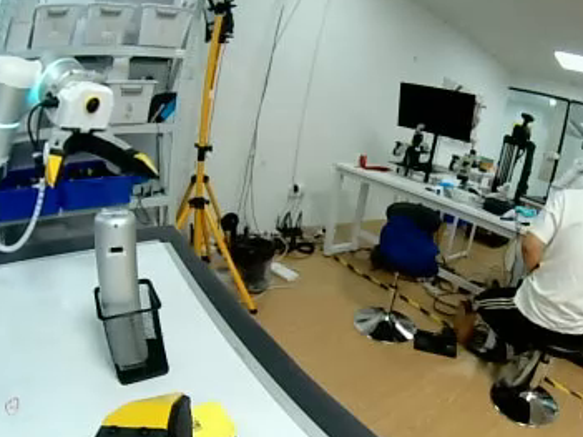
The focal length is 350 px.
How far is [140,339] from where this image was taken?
14.36 inches

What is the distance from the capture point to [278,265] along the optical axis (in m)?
2.53

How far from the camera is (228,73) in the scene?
2.52m

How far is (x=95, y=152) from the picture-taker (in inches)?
17.72

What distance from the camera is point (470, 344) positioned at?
1.68 meters

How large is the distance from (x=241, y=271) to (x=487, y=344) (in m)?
1.48

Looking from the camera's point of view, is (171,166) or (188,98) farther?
(188,98)

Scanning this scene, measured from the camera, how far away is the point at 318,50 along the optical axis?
9.466 feet

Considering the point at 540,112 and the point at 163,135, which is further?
the point at 540,112

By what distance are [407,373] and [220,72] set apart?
7.800 ft

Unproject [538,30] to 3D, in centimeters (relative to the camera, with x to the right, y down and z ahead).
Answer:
(259.2, -228.0, 283.7)

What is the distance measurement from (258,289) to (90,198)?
3.757 ft

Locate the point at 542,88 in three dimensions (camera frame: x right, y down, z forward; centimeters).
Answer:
(395.2, -231.9, 443.4)

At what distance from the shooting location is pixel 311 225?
11.099 ft

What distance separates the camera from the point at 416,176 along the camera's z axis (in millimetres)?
2497

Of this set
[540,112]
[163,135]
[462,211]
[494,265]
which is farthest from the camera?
[540,112]

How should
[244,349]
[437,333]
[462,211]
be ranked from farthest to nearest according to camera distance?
[437,333], [462,211], [244,349]

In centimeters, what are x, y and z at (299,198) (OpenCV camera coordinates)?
(7.4, -18.2, 322.7)

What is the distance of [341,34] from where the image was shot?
294.9 cm

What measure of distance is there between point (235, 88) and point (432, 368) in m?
2.36

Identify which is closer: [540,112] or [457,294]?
[457,294]

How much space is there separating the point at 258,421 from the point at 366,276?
2270 mm

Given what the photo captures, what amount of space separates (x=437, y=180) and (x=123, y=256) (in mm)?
2327
